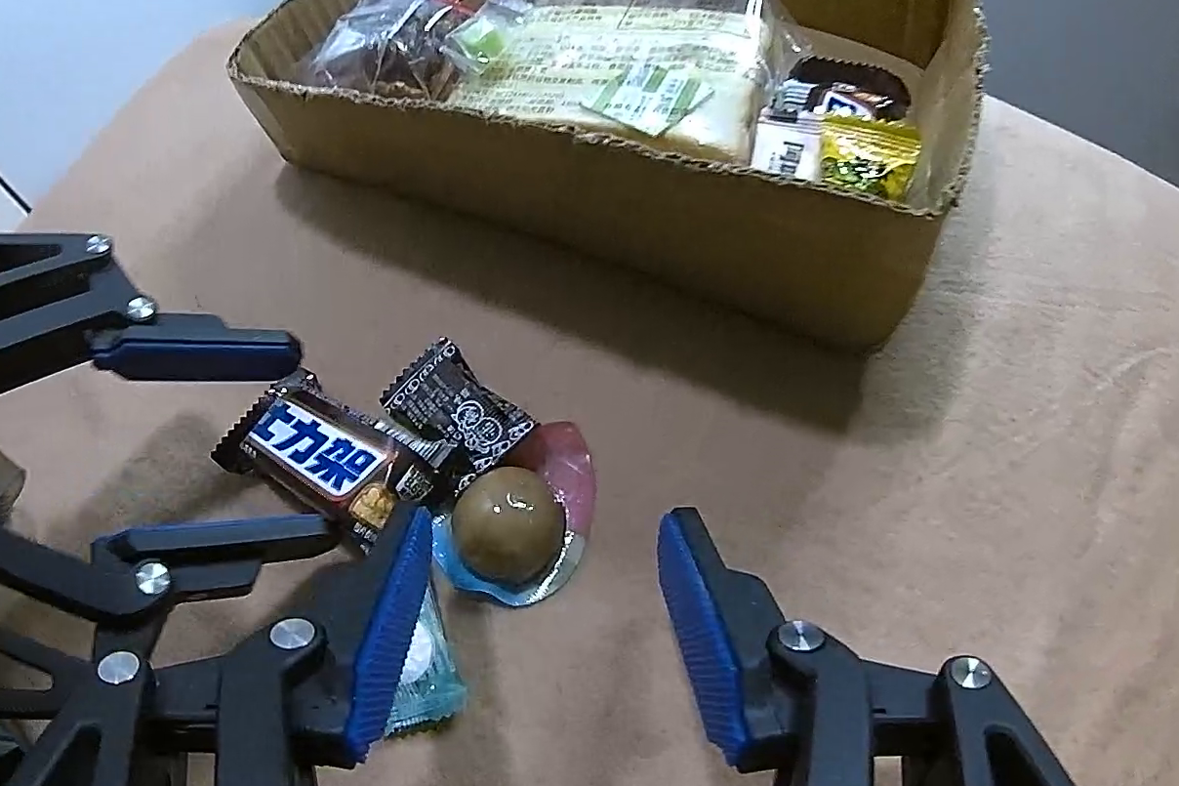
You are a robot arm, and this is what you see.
### Would a right-to-left scan of this photo reach the round brown candy at (510, 531) before the bar? Format: JSON
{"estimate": "yes"}

### Working up from the photo's lower edge, would the round brown candy at (510, 531) be met sooner than the black packet at (458, 404)? Format: JSON
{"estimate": "yes"}

### Were the bar swapped with the round brown candy at (510, 531), would the bar move toward the left side of the frame? Format: JSON
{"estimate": "no"}

